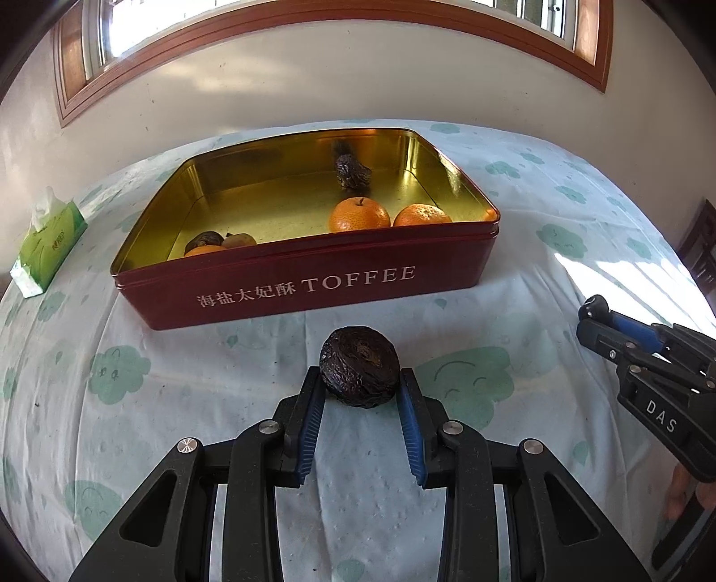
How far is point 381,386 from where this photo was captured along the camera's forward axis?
0.10 meters

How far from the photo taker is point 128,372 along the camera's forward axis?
126 millimetres

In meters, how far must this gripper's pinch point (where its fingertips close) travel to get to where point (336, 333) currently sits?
0.03

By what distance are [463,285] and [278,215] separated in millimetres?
159

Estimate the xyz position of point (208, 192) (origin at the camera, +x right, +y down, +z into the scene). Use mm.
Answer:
(-163, -119, 249)

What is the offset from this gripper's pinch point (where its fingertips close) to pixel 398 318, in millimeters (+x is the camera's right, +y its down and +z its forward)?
(22, -26, 24)

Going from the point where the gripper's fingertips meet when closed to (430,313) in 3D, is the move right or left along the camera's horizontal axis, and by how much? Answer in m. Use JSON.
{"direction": "right", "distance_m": 0.042}

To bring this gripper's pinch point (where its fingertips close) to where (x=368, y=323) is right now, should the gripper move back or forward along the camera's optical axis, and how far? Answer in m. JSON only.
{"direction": "forward", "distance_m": 0.022}

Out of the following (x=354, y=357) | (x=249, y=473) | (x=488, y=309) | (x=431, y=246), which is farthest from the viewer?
(x=488, y=309)

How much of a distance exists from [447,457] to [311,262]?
10.2 cm

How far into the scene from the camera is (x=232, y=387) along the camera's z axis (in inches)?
5.00

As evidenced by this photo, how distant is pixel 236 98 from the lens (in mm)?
433

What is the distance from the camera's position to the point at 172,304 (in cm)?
13.3

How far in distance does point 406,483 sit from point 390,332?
7.9cm

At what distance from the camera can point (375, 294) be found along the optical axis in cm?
15.8

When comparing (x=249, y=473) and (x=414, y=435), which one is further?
(x=414, y=435)

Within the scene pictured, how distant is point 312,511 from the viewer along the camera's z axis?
3.60 inches

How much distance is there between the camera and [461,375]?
0.434 feet

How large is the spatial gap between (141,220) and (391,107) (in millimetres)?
553

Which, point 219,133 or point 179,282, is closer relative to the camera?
point 179,282

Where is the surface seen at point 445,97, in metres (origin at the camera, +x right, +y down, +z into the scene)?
(0.194, -0.460, 0.471)

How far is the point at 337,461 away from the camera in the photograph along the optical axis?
0.351 ft

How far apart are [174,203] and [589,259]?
0.39 meters

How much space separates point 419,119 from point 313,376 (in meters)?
0.62

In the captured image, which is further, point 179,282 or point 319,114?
point 319,114

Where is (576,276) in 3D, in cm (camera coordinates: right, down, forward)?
(18.4, -2.2, 18.0)

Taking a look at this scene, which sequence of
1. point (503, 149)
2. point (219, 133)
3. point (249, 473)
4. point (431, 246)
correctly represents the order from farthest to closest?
point (219, 133) → point (503, 149) → point (431, 246) → point (249, 473)
